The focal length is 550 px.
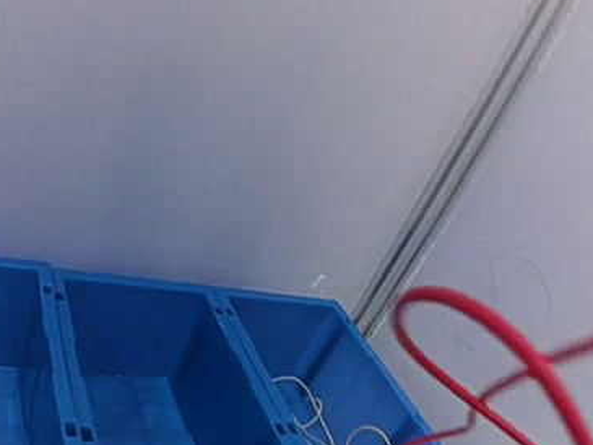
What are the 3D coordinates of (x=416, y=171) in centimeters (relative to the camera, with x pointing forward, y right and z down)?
(64.6, 14.3, -6.3)

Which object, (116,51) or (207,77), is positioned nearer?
(116,51)

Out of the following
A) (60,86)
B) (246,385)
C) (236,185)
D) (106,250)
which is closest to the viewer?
(60,86)

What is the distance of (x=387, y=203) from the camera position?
65.1 centimetres

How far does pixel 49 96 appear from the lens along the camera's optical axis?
37.4 centimetres

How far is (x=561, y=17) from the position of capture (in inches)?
22.86

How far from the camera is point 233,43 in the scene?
43.2cm

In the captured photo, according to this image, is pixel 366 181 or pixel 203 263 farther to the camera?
pixel 366 181

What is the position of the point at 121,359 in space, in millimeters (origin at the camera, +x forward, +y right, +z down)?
(481, -164, 125)

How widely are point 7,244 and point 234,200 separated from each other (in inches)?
8.49

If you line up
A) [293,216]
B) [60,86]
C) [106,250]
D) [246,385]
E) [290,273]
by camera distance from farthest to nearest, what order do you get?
[290,273] → [293,216] → [106,250] → [246,385] → [60,86]

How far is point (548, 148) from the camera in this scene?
1.925 feet

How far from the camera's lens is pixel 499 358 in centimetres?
59.7

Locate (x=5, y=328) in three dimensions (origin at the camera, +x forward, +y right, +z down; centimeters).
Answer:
(40.3, -24.1, 8.2)

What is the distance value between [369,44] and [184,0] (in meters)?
0.190

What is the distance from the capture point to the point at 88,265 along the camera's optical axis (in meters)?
0.471

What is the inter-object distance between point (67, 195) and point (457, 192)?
46.0 cm

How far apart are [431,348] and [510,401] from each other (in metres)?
0.130

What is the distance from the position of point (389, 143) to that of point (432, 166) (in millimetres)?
93

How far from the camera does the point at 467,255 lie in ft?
2.143

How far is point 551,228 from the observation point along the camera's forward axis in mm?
573

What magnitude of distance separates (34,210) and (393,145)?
1.236 ft

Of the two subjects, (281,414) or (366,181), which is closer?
(281,414)
